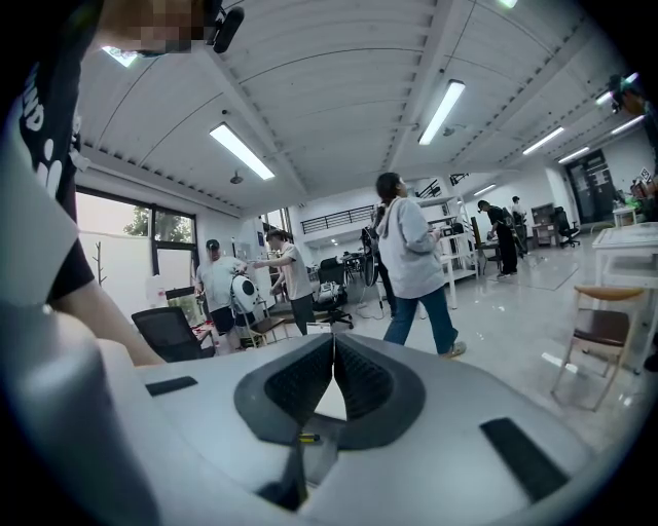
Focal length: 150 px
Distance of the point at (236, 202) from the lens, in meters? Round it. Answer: around 3.4 metres
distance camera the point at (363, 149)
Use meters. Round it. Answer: around 2.5 metres
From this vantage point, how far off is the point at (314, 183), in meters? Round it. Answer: around 3.5 metres
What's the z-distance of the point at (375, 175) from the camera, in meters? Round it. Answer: around 3.3 metres
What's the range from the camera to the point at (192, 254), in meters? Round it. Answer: around 2.6 metres
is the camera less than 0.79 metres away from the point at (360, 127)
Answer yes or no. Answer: no
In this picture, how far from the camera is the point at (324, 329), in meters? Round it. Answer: around 0.5 metres
